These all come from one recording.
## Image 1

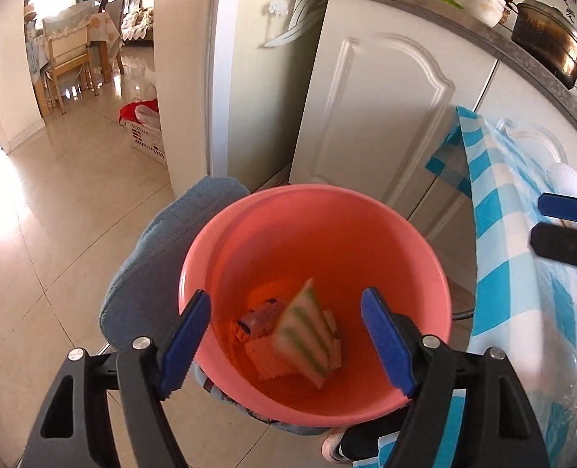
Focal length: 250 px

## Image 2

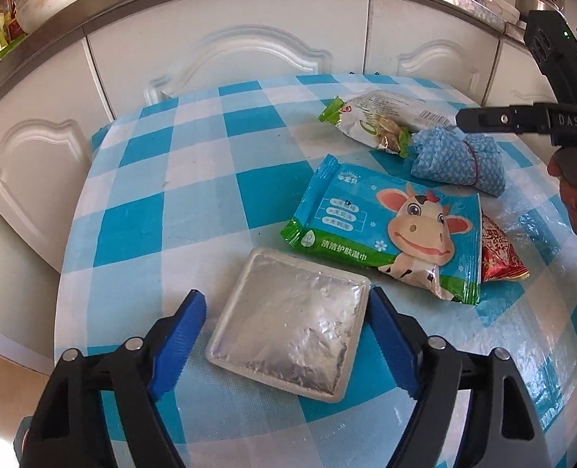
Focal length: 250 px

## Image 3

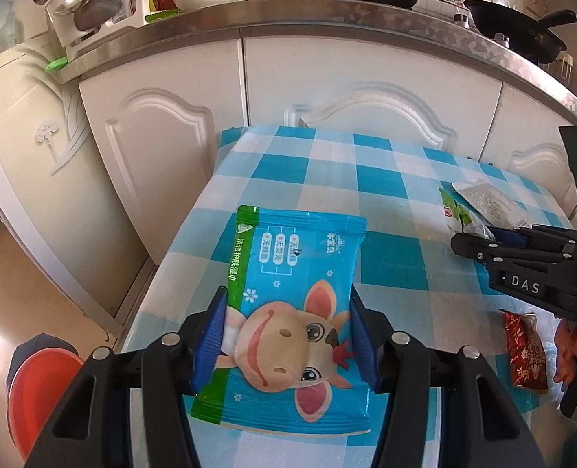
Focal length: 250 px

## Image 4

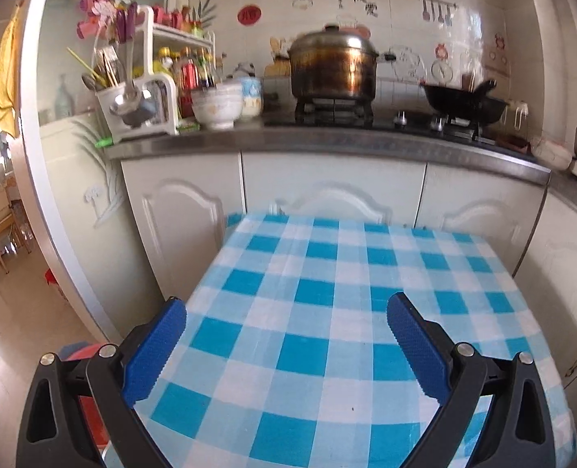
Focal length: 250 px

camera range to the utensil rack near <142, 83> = 459 mm.
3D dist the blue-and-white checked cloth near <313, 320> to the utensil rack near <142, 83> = 644 mm.
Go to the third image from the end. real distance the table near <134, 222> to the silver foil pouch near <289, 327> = 130 mm.
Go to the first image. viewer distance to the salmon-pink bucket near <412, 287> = 233 mm.
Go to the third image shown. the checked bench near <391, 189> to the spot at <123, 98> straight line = 494 mm.
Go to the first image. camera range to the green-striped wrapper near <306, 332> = 276 mm.
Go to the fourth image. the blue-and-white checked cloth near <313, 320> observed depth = 320 mm.
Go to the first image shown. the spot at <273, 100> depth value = 630 mm.
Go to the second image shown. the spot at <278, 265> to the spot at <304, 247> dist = 19 mm.
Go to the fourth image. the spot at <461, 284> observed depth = 362 mm.
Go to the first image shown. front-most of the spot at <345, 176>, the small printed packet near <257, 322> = The small printed packet near <257, 322>.
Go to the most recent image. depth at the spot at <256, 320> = 320 mm.
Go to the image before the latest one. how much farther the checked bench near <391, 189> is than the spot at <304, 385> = 161 mm.
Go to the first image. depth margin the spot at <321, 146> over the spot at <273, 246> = 410 mm.
